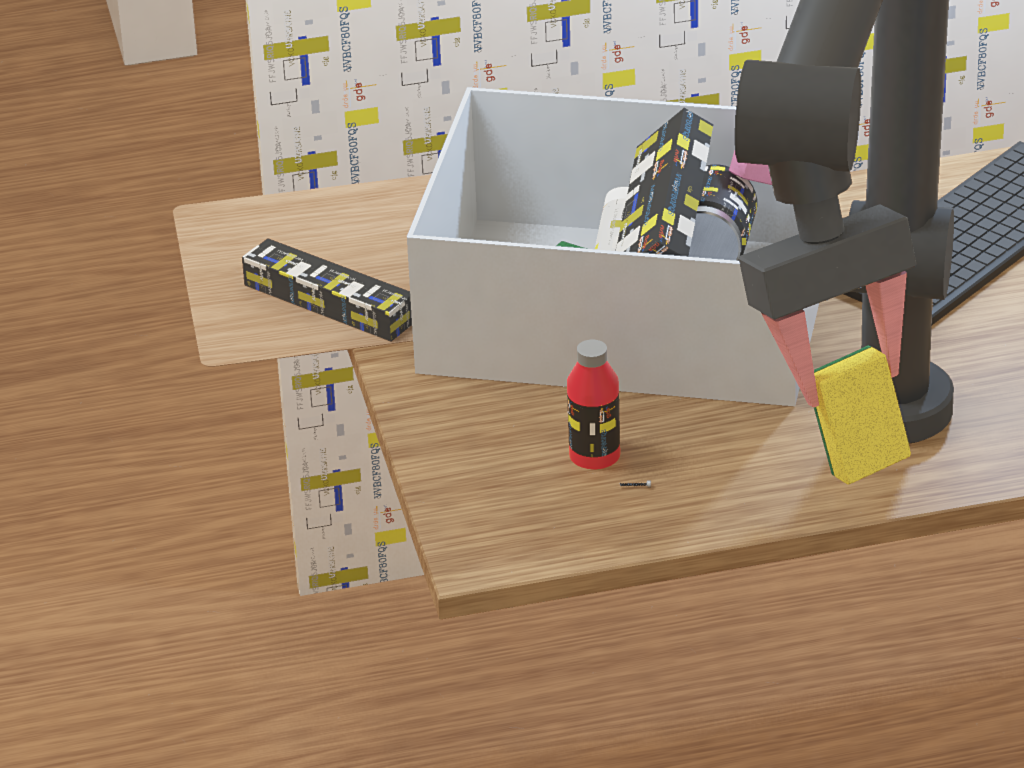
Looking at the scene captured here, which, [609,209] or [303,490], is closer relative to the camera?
[609,209]

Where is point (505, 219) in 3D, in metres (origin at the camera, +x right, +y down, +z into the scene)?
(-0.007, -0.182, 4.045)

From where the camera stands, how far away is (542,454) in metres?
3.698

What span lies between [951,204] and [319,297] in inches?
27.85

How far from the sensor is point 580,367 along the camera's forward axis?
11.888 ft

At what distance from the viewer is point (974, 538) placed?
4.781 metres

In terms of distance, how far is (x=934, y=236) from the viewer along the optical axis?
3572 millimetres

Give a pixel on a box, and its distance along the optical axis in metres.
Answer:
(666, 187), 3.735 metres

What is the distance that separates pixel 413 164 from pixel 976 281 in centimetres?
80.7

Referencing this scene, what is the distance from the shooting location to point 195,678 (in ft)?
15.105

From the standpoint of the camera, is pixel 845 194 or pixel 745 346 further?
pixel 845 194

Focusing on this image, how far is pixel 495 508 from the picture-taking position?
3.628 meters

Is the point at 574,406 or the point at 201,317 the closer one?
the point at 574,406

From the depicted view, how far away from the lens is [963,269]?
12.844 feet

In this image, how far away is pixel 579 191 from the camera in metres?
4.004

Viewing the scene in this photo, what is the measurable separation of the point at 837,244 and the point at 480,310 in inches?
24.63

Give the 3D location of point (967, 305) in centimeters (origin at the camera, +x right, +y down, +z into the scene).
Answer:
(48.5, -8.4, 388.9)

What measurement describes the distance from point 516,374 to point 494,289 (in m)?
0.106
